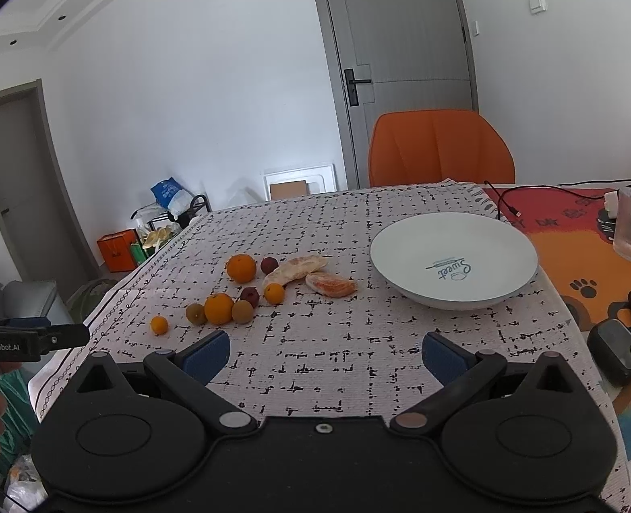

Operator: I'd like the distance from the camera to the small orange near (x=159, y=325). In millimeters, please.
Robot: It's about 337 millimeters away.
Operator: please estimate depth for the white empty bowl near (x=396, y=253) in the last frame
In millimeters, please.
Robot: 377 millimeters from the camera.
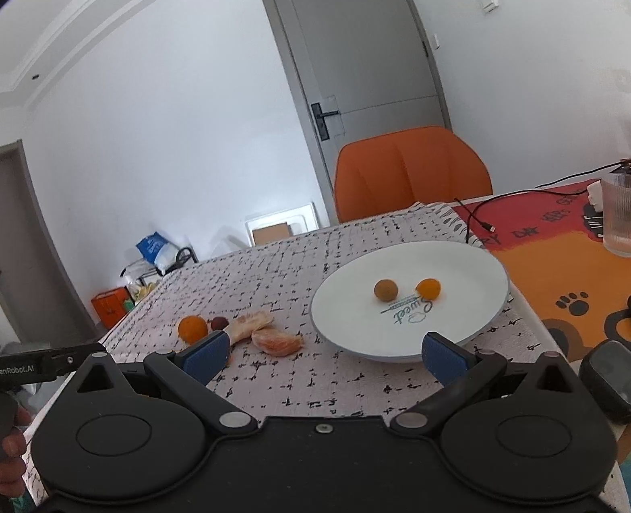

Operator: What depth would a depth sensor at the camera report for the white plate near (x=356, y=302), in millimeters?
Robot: It's 343 millimeters away.
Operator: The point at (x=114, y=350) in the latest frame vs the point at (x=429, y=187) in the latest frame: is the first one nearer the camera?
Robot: yep
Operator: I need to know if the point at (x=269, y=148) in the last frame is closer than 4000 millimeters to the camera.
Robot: yep
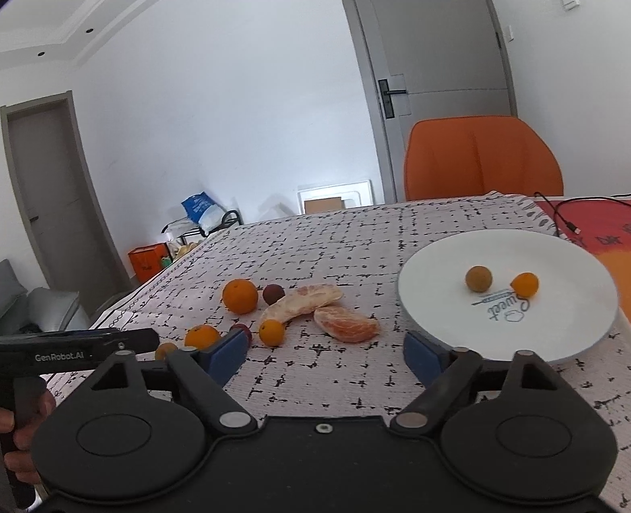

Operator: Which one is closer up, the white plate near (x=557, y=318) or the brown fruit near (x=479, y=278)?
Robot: The white plate is nearer the lens.
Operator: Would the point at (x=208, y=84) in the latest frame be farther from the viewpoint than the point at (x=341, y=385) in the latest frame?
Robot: yep
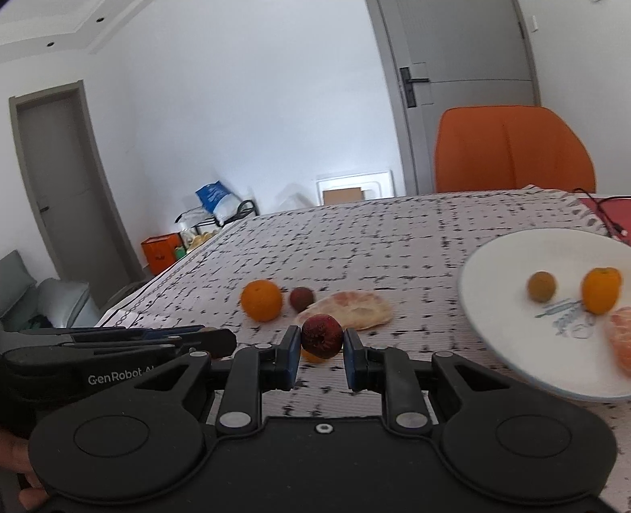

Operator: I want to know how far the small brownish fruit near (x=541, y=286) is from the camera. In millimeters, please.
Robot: About 193 millimeters from the camera.
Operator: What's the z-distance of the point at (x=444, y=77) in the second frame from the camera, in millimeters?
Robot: I'd say 1392 millimeters.
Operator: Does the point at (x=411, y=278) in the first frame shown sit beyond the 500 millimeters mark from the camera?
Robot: nope
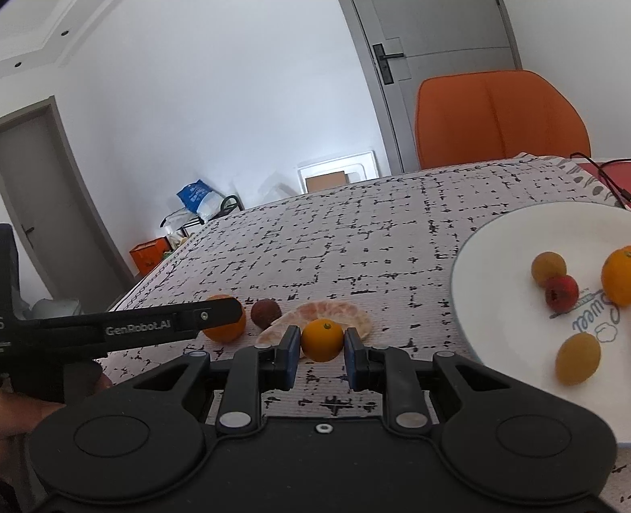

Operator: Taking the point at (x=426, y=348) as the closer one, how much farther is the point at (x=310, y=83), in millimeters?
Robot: It's 1303 millimeters deeper.
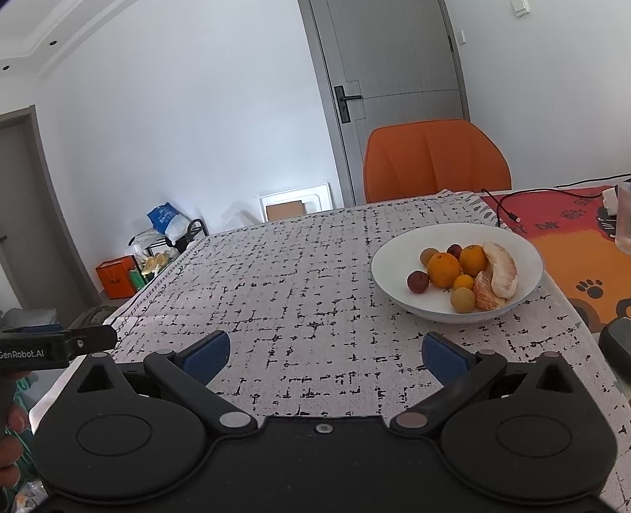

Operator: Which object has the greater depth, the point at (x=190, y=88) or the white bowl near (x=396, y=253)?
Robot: It's the point at (x=190, y=88).
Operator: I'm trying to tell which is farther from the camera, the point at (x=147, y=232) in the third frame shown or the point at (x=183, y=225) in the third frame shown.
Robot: The point at (x=147, y=232) in the third frame shown.
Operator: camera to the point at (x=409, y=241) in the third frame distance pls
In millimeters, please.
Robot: I'd say 402 millimeters.
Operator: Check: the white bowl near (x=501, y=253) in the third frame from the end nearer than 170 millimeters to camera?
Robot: nope
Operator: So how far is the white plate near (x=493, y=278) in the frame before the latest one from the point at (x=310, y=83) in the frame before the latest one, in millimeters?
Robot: About 1632 millimeters.
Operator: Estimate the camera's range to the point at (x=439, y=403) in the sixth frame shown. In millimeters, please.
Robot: 60 millimeters from the camera.
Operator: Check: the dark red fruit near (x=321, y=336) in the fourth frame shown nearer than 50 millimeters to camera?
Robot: nope
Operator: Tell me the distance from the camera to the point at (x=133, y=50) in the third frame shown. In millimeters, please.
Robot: Somewhere near 1653 millimeters.
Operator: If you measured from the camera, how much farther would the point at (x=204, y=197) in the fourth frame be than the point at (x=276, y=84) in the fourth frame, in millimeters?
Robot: The point at (x=204, y=197) in the fourth frame sits 263 millimeters further back.
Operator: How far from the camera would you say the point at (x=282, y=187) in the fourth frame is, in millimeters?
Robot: Roughly 1924 millimeters from the viewpoint.
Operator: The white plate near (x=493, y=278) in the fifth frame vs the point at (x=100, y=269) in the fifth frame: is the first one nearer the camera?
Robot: yep
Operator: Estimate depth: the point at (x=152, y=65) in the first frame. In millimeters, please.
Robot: It's about 1580 millimeters away.
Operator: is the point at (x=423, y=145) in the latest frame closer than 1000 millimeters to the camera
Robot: yep
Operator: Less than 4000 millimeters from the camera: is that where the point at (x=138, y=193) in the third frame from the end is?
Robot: yep
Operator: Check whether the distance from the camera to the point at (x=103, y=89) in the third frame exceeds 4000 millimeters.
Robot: nope
